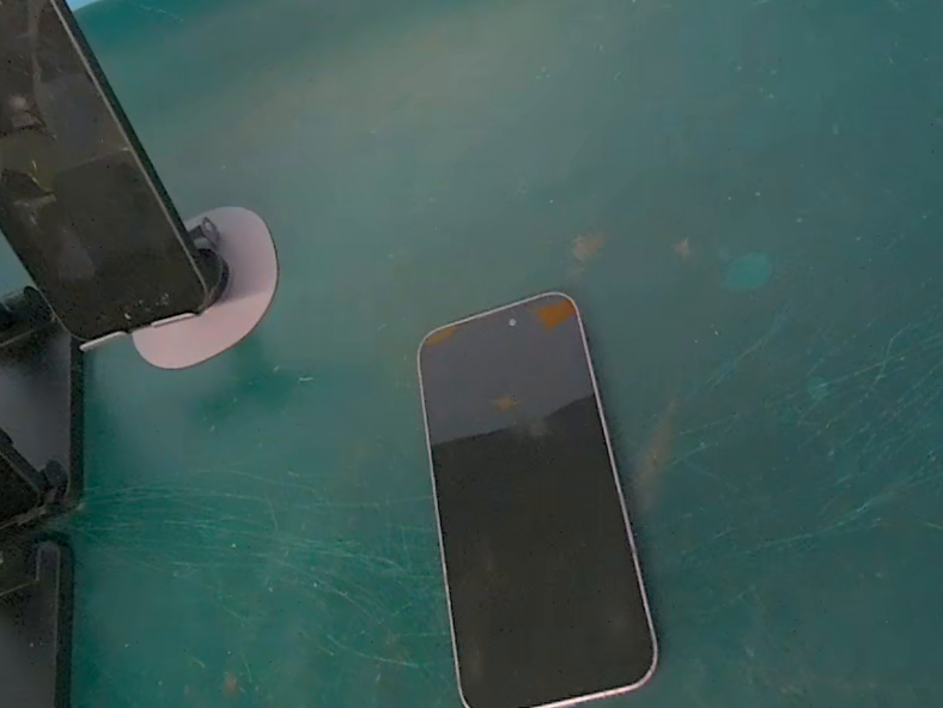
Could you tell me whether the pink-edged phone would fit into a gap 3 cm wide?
no
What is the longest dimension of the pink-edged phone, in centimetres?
14.8 cm
